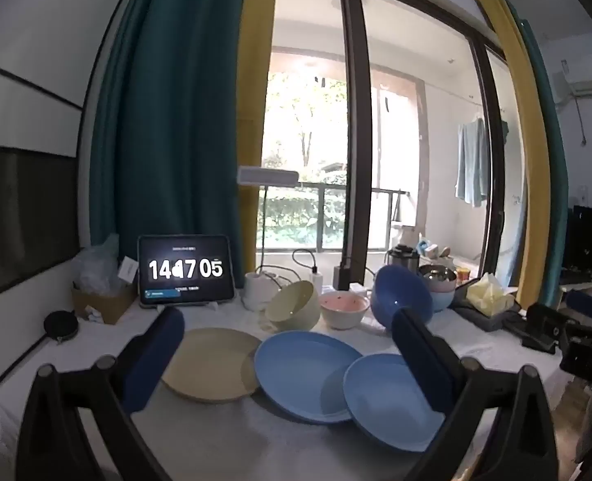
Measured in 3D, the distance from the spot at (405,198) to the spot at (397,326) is 266 cm.
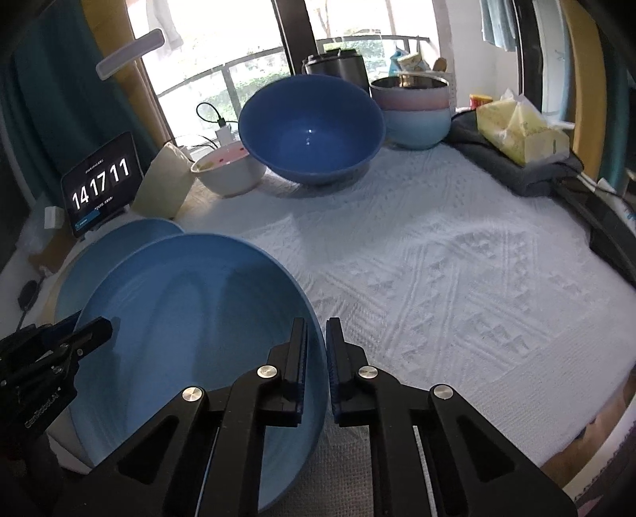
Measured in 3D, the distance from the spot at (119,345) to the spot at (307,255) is 17 cm.
